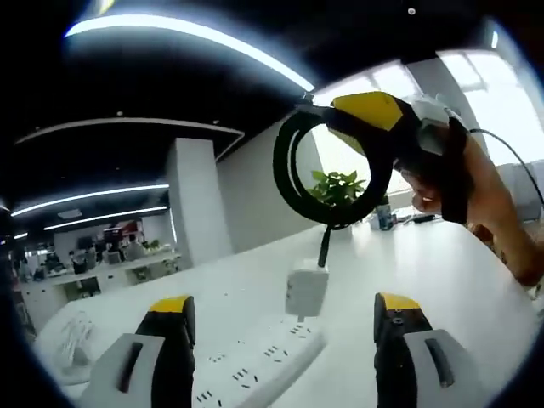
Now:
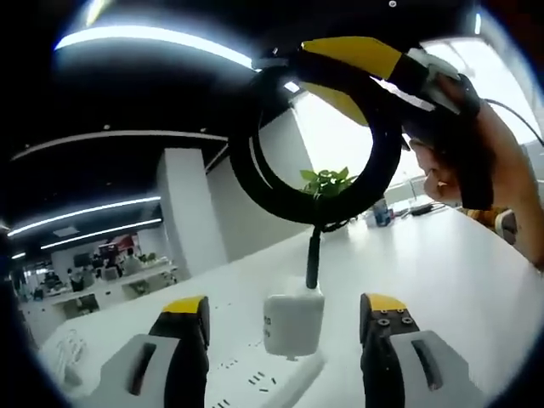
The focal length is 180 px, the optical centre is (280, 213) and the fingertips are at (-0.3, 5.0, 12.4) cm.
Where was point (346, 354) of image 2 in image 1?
[347, 339]
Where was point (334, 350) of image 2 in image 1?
[336, 336]
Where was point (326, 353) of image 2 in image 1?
[327, 337]
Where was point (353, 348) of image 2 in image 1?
[356, 336]
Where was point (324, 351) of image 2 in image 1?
[325, 335]
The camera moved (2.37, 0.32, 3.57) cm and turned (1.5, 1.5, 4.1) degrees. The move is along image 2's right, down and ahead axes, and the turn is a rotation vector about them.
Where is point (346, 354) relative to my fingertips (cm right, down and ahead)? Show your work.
Match in image 1: (347, 339)
Lens distortion: too large to triangulate
Depth by eye ≈ 14.0 cm
Right of the camera ≈ 7.1 cm
Down from the camera ≈ 15.1 cm
From the fingertips = (right, down, depth) - fingertips = (7.1, 15.1, 14.0) - (-0.3, 5.0, 12.4) = (7.4, 10.1, 1.6) cm
Would the fingertips close on that exact spot? no
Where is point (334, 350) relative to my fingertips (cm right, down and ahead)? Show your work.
Match in image 1: (336, 336)
Lens distortion: too large to triangulate
Depth by eye ≈ 15.3 cm
Right of the camera ≈ 6.1 cm
Down from the camera ≈ 15.5 cm
From the fingertips = (right, down, depth) - fingertips = (6.1, 15.5, 15.3) - (-0.3, 5.0, 12.4) = (6.4, 10.5, 2.9) cm
Would the fingertips close on that exact spot? no
